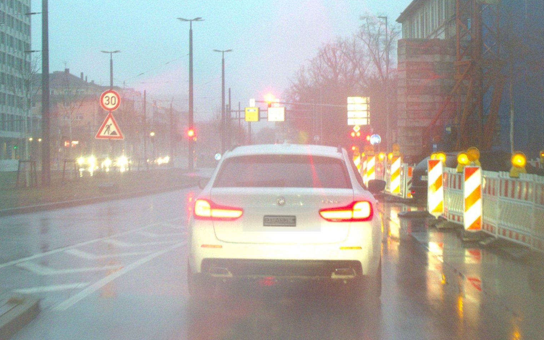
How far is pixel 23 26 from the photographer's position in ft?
109

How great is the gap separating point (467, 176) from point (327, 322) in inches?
536

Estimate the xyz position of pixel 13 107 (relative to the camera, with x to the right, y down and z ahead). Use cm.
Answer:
(-709, -171, 3336)

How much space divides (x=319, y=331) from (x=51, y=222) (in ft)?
79.3

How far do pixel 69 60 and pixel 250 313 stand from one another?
2416cm

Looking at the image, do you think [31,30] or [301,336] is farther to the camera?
[31,30]

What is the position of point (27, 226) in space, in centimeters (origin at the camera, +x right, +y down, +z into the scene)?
(-670, 154, 3347)

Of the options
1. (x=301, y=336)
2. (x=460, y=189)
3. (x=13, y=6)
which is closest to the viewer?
(x=301, y=336)

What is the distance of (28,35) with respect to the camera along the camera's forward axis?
33316 mm

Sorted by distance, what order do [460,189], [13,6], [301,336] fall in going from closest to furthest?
1. [301,336]
2. [460,189]
3. [13,6]

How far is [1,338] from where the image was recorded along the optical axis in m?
8.65

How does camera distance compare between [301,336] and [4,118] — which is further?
[4,118]

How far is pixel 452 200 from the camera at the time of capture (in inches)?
931

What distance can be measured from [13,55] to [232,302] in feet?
79.4

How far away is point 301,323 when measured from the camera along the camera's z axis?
10.3m

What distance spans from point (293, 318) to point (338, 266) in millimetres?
585

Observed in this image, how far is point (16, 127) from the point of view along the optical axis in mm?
33321

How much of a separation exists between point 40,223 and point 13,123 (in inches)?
111

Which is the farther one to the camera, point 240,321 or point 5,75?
point 5,75

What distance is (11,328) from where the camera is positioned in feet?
29.4

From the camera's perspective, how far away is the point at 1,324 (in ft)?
29.4

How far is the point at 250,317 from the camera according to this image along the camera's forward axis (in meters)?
10.3

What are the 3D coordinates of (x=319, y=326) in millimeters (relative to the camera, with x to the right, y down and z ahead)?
(399, 1318, 10343)
